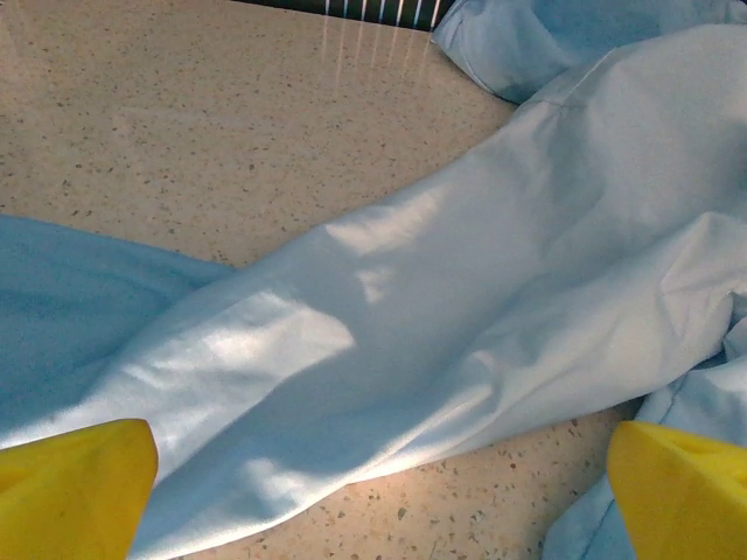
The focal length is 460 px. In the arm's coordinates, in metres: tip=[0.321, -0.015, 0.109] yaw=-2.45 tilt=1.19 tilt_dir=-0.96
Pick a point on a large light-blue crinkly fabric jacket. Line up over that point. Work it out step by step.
Large light-blue crinkly fabric jacket: at (549, 280)
Spot straight below the gripper: (332, 540)
Error right in the picture ≈ 0.111 m
Error up in the picture ≈ 0.130 m
Picture right, in the arm's axes = (cos(yaw), sin(yaw)) = (cos(-2.45), sin(-2.45)) = (-0.770, -0.638)
Picture up, in the arm's axes = (-sin(yaw), cos(yaw)) = (0.638, -0.770)
Move = error right · picture right + error up · picture up = 0.111 · (-0.770, -0.638) + 0.130 · (0.638, -0.770) = (-0.003, -0.171) m
Goal = tip + move = (0.321, -0.015) + (-0.003, -0.171) = (0.318, -0.186) m
Distance to move = √((-0.003)² + (-0.171)²) = 0.171 m
Lined up already (within 0.02 m)? 0.171 ≥ 0.02, so no
